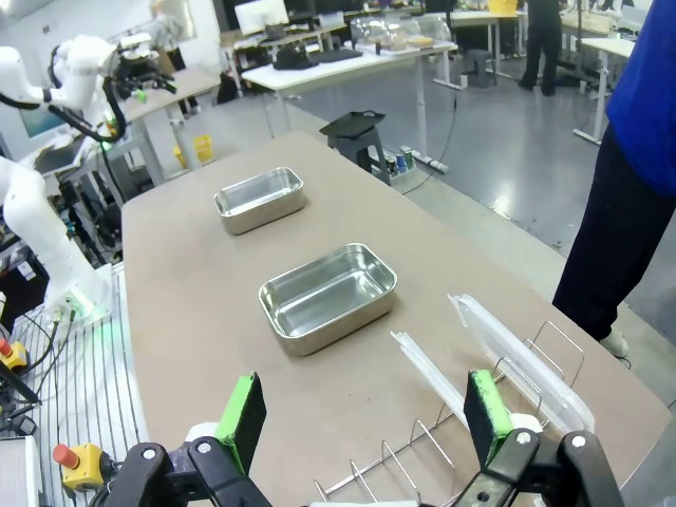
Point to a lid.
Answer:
[509, 358]

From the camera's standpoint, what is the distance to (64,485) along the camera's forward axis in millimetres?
471

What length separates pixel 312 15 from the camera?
4425 millimetres

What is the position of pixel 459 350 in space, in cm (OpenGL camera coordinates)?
(16.4, -11.8, -49.0)

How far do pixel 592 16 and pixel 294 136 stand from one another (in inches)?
163.06

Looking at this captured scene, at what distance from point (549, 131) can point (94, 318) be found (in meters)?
3.438

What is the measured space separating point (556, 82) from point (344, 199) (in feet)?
13.498

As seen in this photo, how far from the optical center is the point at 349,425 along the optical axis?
1.432 ft

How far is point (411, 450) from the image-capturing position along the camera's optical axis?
0.398m

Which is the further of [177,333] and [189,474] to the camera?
[177,333]

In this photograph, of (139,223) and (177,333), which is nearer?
(177,333)

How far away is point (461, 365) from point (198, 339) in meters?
0.400

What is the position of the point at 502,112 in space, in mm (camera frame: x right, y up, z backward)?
(1576, 1444, -3261)

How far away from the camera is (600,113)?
248.6 cm

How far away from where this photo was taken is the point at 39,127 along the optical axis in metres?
2.290

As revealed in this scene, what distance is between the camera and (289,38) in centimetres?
367.7

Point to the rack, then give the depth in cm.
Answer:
(423, 455), 39.0 cm

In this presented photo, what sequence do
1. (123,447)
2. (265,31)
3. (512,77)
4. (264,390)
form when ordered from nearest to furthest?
1. (264,390)
2. (123,447)
3. (265,31)
4. (512,77)

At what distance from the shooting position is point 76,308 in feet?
2.692

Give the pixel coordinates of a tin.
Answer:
(329, 297)
